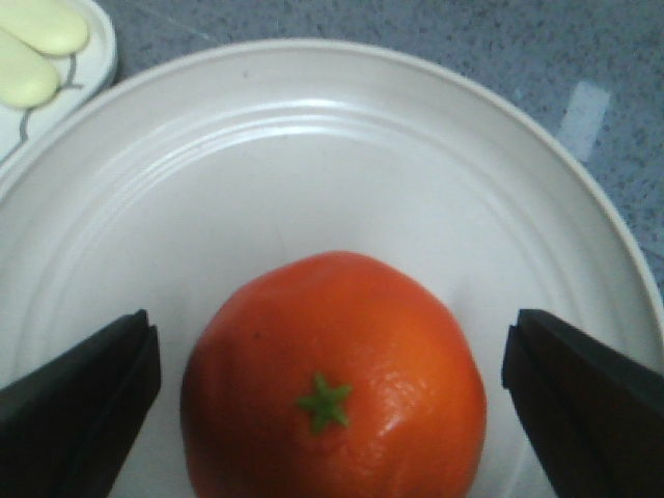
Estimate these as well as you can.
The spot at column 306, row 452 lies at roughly 3.6 inches from the camera.
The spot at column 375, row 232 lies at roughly 6.7 inches from the camera.
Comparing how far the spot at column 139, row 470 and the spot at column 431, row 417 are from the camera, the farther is the spot at column 139, row 470.
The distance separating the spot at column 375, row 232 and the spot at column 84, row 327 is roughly 3.6 inches.
